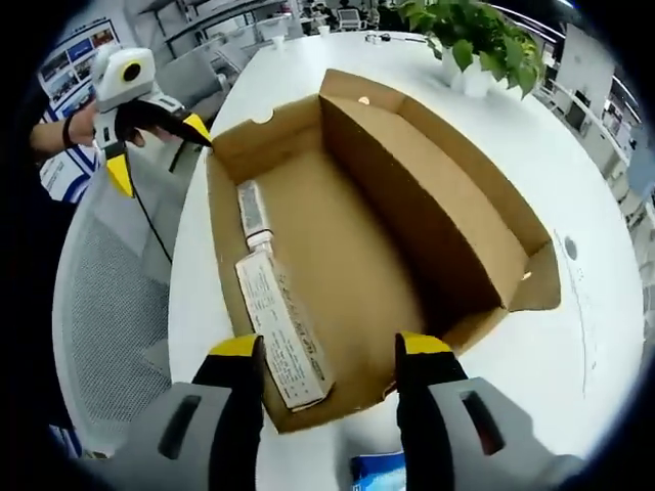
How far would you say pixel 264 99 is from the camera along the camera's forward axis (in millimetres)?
425

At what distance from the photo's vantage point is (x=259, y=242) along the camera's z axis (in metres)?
0.204

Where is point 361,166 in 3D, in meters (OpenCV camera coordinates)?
(0.035, -0.080, 0.218)

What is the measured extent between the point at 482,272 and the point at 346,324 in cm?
12.3

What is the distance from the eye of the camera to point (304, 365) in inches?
4.61

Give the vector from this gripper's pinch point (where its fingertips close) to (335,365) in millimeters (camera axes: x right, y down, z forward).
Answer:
(-5, 53, 39)

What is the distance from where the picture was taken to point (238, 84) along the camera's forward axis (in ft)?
1.778

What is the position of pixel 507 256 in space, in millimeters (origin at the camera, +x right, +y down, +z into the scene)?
(148, 12, 134)

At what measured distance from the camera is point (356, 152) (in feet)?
0.704

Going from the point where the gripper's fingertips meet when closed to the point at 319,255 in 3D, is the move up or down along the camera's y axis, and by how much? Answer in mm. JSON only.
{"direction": "up", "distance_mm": 42}

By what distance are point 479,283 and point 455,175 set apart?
0.146 meters

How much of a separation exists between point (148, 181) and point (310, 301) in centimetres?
31.0

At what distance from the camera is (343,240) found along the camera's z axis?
0.222 m

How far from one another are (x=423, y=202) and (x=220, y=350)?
0.517 feet

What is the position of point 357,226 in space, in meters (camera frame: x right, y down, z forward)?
(0.031, -0.016, 0.228)

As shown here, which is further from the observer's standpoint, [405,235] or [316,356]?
[405,235]

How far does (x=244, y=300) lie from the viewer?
14.3cm

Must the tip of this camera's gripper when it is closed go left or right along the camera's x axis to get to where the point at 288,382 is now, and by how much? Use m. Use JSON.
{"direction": "left", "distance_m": 0.036}

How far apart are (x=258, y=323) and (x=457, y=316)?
15.1 centimetres

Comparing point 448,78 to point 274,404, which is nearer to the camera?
point 274,404

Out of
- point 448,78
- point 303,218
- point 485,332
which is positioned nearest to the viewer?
point 485,332

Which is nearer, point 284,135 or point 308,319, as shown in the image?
point 308,319

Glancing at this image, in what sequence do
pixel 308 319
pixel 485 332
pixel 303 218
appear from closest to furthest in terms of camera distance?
1. pixel 485 332
2. pixel 308 319
3. pixel 303 218

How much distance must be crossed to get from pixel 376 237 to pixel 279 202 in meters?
0.123

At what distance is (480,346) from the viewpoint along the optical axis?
0.155 m

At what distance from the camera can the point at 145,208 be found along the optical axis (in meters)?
0.235

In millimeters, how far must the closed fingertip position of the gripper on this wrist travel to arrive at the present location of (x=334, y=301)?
68
